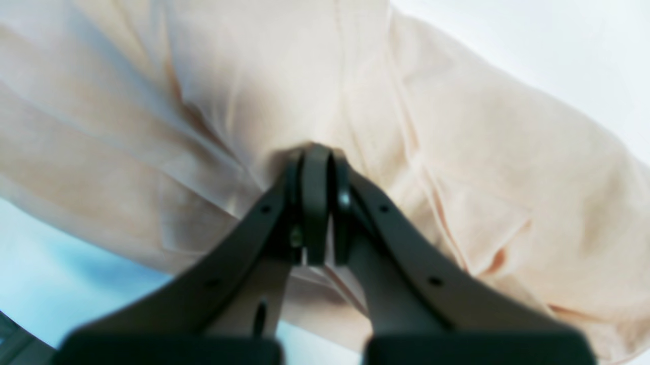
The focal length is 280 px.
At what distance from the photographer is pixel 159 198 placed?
127 millimetres

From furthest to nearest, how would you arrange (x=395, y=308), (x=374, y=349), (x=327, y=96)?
(x=327, y=96) > (x=395, y=308) > (x=374, y=349)

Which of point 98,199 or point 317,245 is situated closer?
point 317,245

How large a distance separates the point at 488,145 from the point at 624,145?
2.44 inches

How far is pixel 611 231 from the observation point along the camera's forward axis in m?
0.12

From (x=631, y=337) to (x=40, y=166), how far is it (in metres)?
0.28

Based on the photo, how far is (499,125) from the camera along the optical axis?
0.12 metres

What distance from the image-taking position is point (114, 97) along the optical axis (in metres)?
0.12

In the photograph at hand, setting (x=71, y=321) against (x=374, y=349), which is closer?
(x=374, y=349)

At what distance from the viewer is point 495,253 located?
12.2 cm

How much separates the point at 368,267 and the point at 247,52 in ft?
0.29

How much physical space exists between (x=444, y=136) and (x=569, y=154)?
52mm

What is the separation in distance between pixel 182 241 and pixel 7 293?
0.353 ft

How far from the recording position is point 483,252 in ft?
0.39

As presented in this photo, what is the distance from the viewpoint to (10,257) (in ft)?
0.46

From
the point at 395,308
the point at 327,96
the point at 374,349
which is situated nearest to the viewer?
the point at 374,349

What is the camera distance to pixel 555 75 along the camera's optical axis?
12.4 centimetres

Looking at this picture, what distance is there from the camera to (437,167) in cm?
11.9

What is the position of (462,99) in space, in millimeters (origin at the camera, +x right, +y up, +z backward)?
(56, 35, -114)

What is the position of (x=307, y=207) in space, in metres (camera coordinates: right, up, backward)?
(-0.005, -0.007, -0.084)

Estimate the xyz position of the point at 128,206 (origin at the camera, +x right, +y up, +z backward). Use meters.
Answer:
(-0.090, -0.011, -0.126)

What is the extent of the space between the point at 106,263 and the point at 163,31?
11.6 centimetres

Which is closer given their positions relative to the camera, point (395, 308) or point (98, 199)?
point (395, 308)
